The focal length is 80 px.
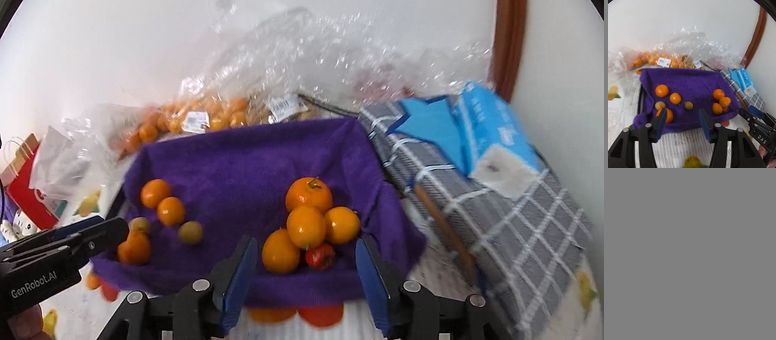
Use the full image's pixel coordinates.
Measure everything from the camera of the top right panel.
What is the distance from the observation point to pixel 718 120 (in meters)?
0.203

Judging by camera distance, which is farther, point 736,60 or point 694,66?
point 736,60

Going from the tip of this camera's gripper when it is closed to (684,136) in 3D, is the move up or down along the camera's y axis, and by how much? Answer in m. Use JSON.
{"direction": "down", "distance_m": 0.090}

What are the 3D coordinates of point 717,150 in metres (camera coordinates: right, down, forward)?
(0.023, 0.051, 0.044)

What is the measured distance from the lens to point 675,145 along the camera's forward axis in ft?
0.483

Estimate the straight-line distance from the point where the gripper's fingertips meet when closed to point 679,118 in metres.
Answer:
0.088

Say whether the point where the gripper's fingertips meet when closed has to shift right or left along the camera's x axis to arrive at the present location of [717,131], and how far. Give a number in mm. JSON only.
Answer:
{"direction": "right", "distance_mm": 44}

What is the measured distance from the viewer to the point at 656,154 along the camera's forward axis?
0.115 metres

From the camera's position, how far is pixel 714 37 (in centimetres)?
40.1

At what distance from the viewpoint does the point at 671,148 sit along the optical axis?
0.451 feet

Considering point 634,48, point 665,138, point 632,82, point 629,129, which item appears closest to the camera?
point 629,129

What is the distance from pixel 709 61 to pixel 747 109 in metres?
0.302

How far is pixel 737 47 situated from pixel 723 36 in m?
0.164

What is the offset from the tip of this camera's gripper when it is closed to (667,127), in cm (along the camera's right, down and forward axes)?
(-3.4, 4.9, 1.8)

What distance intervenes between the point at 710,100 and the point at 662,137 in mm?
195

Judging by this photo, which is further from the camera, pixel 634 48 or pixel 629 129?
pixel 634 48

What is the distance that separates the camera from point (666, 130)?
146 millimetres

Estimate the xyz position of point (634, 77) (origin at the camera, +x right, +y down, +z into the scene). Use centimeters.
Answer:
(-22.3, -3.0, 24.8)

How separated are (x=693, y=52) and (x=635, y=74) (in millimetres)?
290

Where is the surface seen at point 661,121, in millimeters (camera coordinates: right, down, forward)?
(-34, 43, 77)

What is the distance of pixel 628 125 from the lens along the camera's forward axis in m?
0.137

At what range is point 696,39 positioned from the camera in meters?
0.372

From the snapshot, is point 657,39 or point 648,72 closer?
point 648,72

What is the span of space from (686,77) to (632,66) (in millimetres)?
227

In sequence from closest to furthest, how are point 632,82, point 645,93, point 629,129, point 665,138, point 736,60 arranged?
point 629,129 → point 665,138 → point 645,93 → point 632,82 → point 736,60

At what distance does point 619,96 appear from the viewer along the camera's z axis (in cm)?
17.7

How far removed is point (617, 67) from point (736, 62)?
0.669 metres
